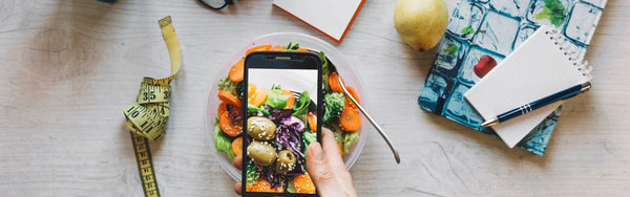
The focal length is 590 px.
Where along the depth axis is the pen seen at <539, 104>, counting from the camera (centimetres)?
70.9 cm
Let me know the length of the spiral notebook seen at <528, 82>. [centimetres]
13.5 cm
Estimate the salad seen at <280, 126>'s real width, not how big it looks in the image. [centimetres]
16.7 cm
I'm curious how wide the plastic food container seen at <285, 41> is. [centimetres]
18.9 cm
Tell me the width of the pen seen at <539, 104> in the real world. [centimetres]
0.9 cm
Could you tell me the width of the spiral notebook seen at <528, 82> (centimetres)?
8.7 cm
